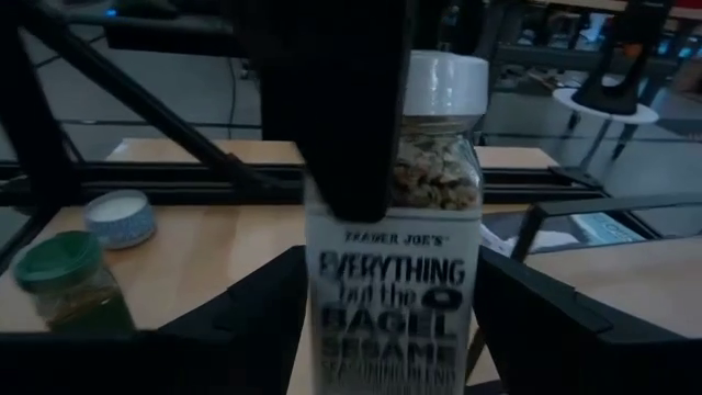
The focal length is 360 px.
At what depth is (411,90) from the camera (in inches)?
2.89

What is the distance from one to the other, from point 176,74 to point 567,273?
3.56 meters

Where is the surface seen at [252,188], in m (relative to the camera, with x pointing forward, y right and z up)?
(0.448, -0.127, 0.012)

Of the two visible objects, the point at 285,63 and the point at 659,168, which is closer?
the point at 285,63

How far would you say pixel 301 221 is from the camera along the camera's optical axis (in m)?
0.44

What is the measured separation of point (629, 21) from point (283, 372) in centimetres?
188.1

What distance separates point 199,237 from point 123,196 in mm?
90

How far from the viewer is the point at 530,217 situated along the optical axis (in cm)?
18.5

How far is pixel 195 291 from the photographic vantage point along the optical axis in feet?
1.11

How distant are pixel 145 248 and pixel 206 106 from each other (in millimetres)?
2440

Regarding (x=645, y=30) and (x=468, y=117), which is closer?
(x=468, y=117)

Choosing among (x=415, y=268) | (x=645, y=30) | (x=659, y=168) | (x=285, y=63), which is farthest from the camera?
(x=659, y=168)

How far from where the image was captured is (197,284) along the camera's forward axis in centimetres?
34.5

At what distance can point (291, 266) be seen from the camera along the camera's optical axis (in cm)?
8.8

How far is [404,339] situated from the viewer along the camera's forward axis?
0.292ft

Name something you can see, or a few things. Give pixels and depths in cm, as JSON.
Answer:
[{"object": "green-lidded jar", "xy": [66, 279], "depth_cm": 21.2}, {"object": "flat white tin", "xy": [119, 215], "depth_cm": 36.1}, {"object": "spice jar", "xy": [396, 263], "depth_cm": 8.5}]

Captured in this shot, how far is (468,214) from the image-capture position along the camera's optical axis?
0.266ft

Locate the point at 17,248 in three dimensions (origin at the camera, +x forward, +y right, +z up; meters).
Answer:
(0.361, -0.344, -0.052)
